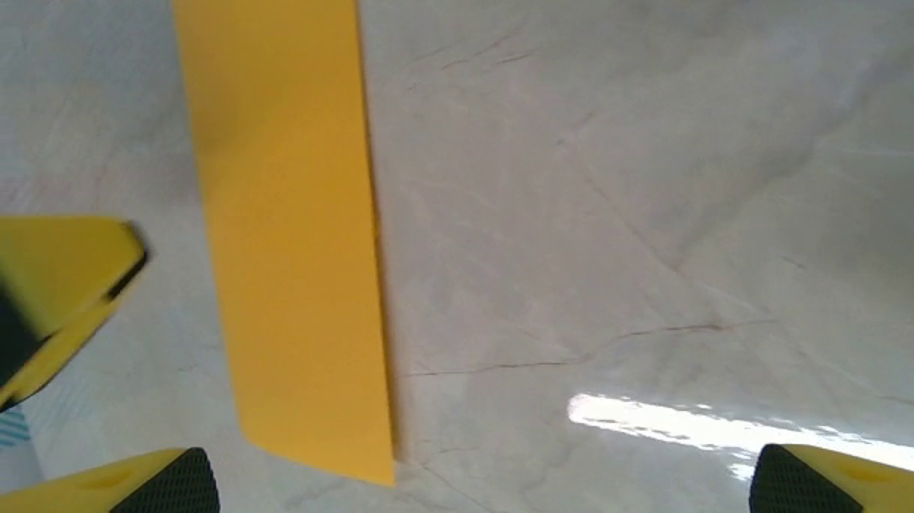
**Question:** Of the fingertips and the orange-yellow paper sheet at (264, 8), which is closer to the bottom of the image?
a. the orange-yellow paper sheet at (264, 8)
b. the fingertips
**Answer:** b.

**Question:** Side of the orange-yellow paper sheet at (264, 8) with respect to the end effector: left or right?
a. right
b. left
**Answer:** b.

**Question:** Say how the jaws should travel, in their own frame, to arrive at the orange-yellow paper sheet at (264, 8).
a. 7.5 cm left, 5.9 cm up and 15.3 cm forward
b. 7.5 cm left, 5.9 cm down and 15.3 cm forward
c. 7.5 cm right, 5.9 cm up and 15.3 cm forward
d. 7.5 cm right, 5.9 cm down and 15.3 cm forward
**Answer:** a.

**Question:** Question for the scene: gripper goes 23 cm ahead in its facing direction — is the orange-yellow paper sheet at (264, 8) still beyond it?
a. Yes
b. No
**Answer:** b.

